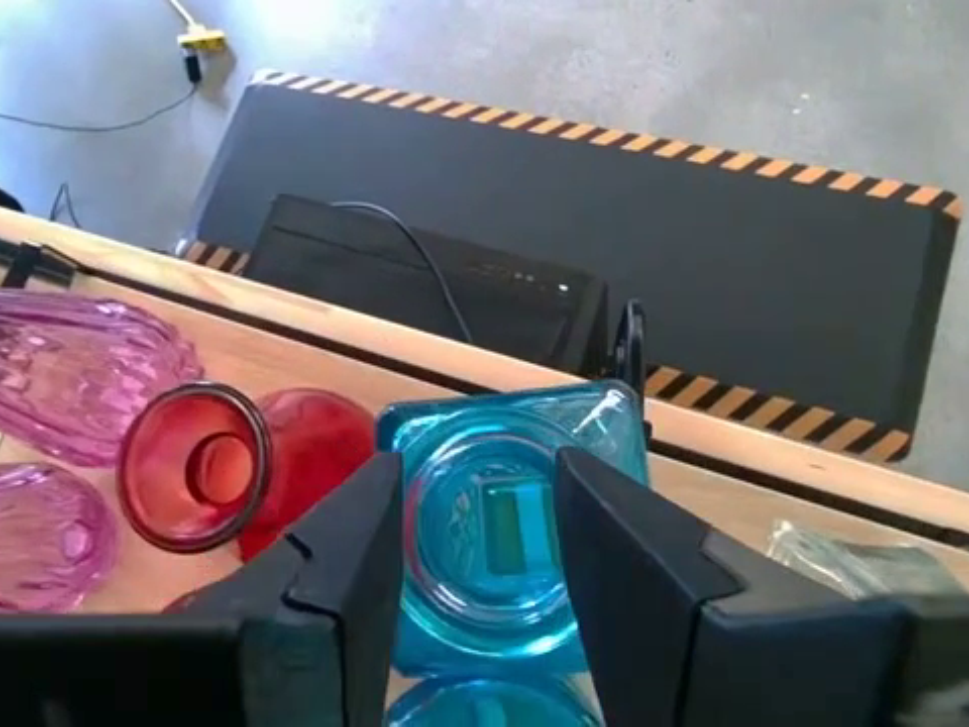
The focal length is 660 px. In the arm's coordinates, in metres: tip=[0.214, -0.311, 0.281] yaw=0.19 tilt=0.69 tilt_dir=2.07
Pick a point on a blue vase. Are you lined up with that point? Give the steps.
Blue vase: pixel (489, 622)
Going straight down, the gripper lands at: (497, 486)
Gap right in the picture ~ -0.003 m
Gap up in the picture ~ -0.026 m
Picture right, in the arm's axes = (cos(yaw), sin(yaw)) = (cos(0.19), sin(0.19)) = (0.982, 0.189)
Picture up, in the arm's axes = (-sin(yaw), cos(yaw)) = (-0.189, 0.982)
Move = gap right * picture right + gap up * picture up = -0.003 * (0.982, 0.189) + (-0.026) * (-0.189, 0.982) = (0.002, -0.026) m
Target = tip + move = (0.214, -0.311) + (0.002, -0.026) = (0.216, -0.337) m
Distance to move = sqrt(0.002**2 + (-0.026)**2) = 0.026 m
Lined up (within 0.02 m)? 0.026 >= 0.02, so no
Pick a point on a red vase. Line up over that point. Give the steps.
Red vase: pixel (233, 463)
Going straight down, the gripper lands at: (497, 486)
Gap right in the picture ~ -0.078 m
Gap up in the picture ~ 0.012 m
Picture right, in the arm's axes = (cos(yaw), sin(yaw)) = (cos(0.19), sin(0.19)) = (0.982, 0.189)
Picture up, in the arm's axes = (-sin(yaw), cos(yaw)) = (-0.189, 0.982)
Move = gap right * picture right + gap up * picture up = -0.078 * (0.982, 0.189) + 0.012 * (-0.189, 0.982) = (-0.079, -0.003) m
Target = tip + move = (0.214, -0.311) + (-0.079, -0.003) = (0.135, -0.314) m
Distance to move = sqrt((-0.079)**2 + (-0.003)**2) = 0.079 m
Already lined up (within 0.02 m)? 0.079 >= 0.02, so no
